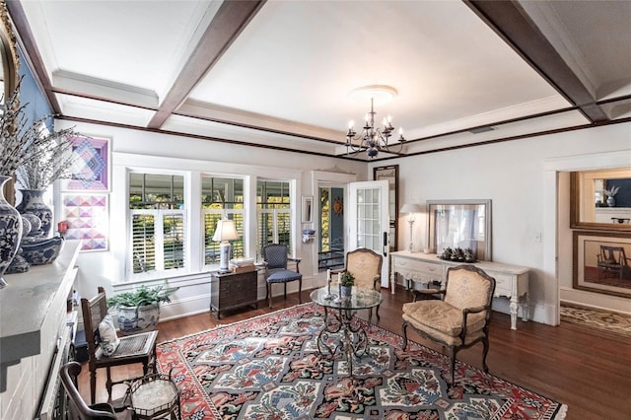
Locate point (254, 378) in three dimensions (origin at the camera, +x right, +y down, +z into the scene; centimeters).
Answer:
(-55, 153, 266)

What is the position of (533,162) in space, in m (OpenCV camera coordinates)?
(3.06, -0.67, 4.10)

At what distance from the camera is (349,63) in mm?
2445

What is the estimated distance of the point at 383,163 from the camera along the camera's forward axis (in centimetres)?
618

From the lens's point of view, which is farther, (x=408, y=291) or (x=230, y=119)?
(x=408, y=291)

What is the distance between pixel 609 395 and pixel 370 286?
2.37 meters

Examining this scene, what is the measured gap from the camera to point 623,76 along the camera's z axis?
2682 mm

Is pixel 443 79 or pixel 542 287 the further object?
pixel 542 287

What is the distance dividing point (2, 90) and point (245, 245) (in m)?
3.59

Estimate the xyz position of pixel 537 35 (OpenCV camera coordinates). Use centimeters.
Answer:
(132, -104, 173)

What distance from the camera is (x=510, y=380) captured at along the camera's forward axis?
2.64 metres

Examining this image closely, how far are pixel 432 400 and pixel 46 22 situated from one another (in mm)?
3890

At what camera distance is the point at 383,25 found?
193cm

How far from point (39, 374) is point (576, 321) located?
18.2 feet

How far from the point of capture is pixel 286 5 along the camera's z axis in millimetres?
1762

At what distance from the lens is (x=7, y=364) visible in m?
0.65

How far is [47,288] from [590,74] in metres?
4.04

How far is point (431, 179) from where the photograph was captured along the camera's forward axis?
5.28 m

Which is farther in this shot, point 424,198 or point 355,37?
point 424,198

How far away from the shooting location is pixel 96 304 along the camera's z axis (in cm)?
231

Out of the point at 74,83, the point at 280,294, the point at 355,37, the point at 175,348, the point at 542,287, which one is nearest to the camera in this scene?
the point at 355,37

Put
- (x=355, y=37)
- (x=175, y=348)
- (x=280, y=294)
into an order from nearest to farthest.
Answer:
(x=355, y=37)
(x=175, y=348)
(x=280, y=294)

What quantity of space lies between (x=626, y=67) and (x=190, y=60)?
361 cm
